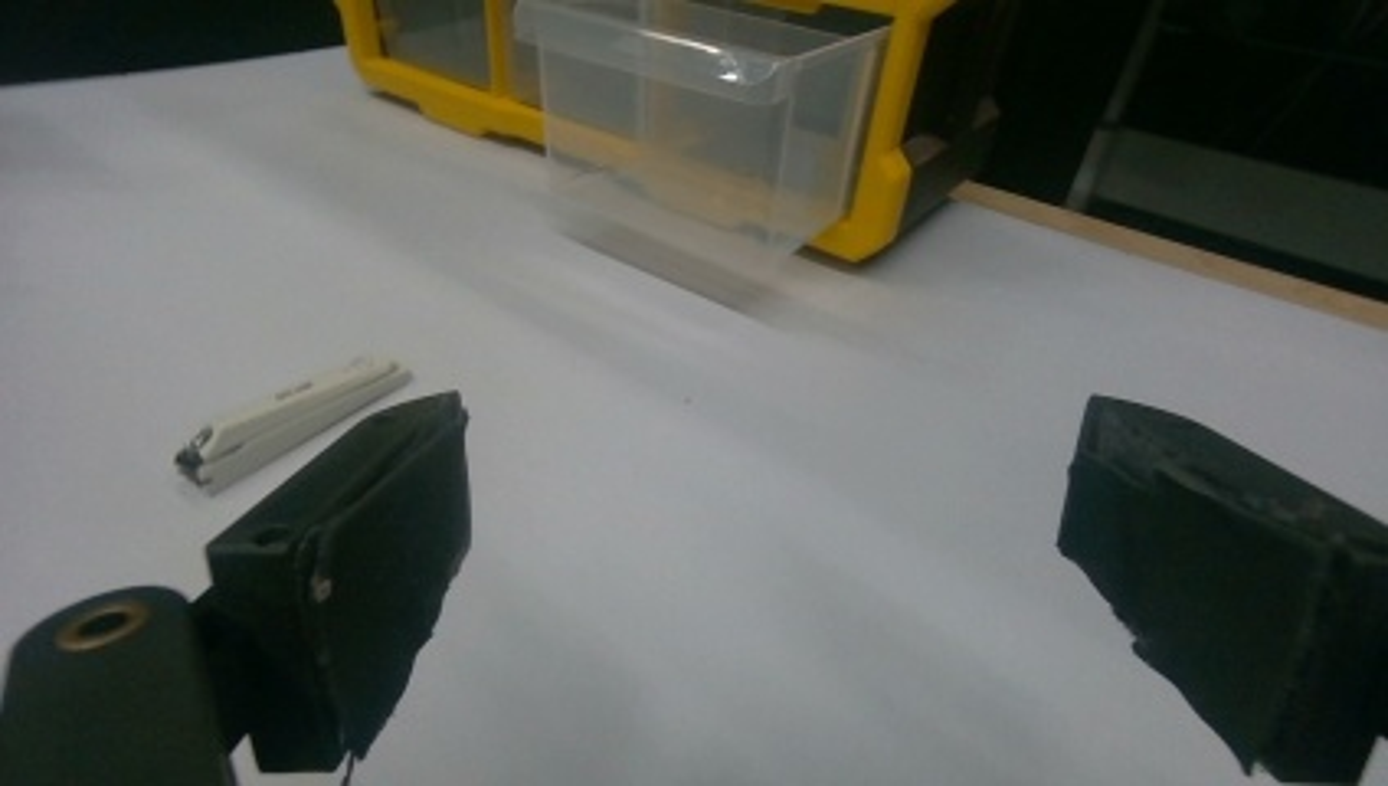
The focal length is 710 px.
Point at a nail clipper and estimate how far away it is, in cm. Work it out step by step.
Location: (289, 424)
Opposite edges: (186, 473), (388, 358)
Apparent span = √((388 - 186)² + (473 - 358)²) = 232 px
Actual span ≈ 6.7 cm
Distance = focal length × actual span / apparent span = 710 × 6.7 / 232 = 20.5 cm
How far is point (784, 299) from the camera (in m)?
0.31
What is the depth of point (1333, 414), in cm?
27.1
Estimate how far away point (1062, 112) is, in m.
1.51
